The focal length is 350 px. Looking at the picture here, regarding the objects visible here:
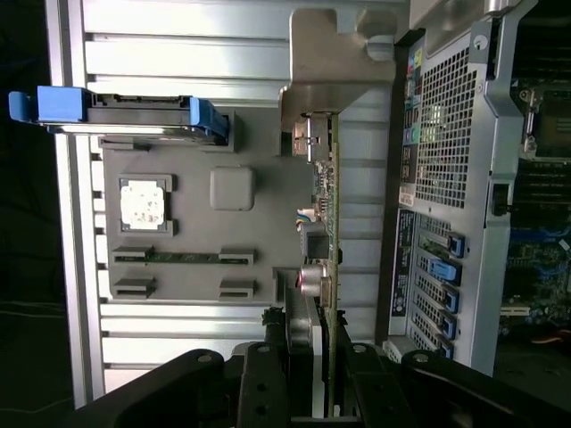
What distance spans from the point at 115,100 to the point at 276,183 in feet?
0.619

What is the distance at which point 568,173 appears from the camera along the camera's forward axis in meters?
0.363

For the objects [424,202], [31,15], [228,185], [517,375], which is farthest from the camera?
[31,15]

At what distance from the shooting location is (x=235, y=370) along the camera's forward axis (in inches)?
3.99

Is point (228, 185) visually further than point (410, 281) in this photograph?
No

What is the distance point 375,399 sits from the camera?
0.079m

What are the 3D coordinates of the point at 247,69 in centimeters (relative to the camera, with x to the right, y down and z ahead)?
(-3.8, -15.2, 35.8)

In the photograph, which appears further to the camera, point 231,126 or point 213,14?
point 213,14

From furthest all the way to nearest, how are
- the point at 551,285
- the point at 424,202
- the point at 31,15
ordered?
the point at 31,15
the point at 551,285
the point at 424,202

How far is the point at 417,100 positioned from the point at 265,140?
15.2 centimetres

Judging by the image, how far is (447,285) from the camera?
10.24 inches

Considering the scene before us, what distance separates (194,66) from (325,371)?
33.5 centimetres

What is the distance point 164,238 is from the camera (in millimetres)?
377

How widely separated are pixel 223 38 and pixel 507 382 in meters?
0.429

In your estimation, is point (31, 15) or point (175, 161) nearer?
point (175, 161)

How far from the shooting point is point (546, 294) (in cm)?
38.5

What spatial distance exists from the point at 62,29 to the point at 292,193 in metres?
0.287

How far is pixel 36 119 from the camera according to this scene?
218mm

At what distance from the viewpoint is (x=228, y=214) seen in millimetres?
377

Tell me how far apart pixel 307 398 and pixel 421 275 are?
0.277 m

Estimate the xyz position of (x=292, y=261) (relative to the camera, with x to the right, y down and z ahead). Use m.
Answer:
(0.008, 0.048, 0.387)

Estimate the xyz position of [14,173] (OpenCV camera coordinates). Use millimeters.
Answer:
(-908, -151, 1168)

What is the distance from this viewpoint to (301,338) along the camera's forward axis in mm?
121
